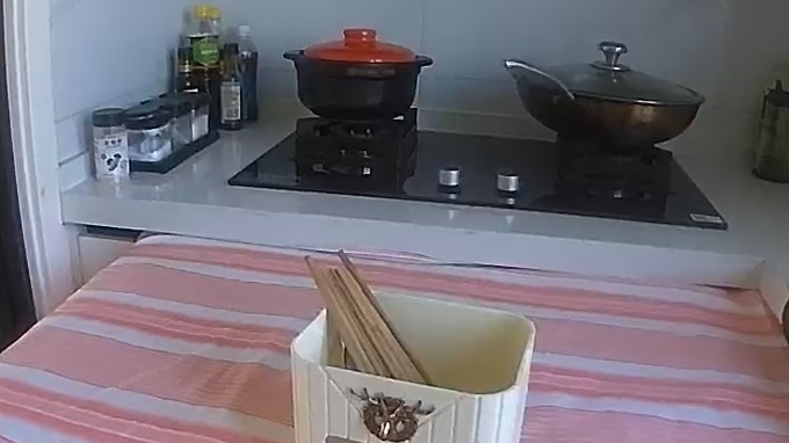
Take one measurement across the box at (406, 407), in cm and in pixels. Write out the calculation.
Real size ≈ 15.8 cm
Edges: (293, 388), (520, 427)
Size in pixels = sqrt((520 - 293)^2 + (427 - 388)^2) = 230 px
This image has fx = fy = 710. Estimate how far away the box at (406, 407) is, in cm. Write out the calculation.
Depth = focal length * real size / size in pixels = 710 * 15.8 / 230 = 48.8 cm
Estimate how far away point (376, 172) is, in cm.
113.5
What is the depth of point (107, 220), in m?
1.012
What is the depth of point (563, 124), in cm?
107.5
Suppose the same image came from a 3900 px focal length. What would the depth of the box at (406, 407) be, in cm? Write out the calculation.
Depth = focal length * real size / size in pixels = 3900 * 15.8 / 230 = 267.9 cm
